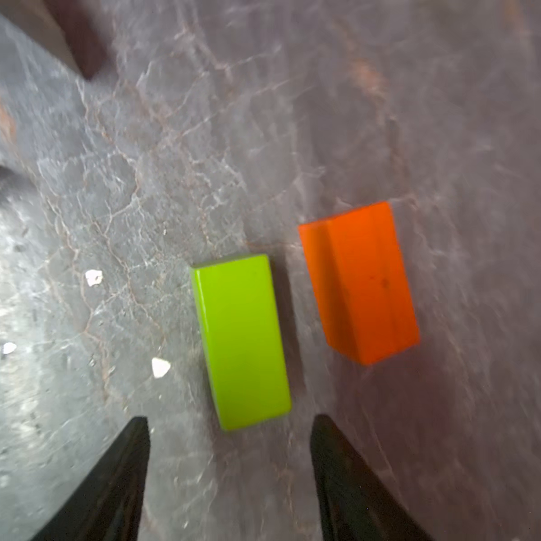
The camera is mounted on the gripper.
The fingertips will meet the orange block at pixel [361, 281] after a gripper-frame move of 5.5 centimeters right, 2.6 centimeters up and 4.7 centimeters forward.
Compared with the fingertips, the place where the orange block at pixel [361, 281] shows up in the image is higher.
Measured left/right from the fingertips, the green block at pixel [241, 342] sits 0.5 centimeters right.
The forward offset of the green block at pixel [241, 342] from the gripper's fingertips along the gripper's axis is 3.0 centimeters.
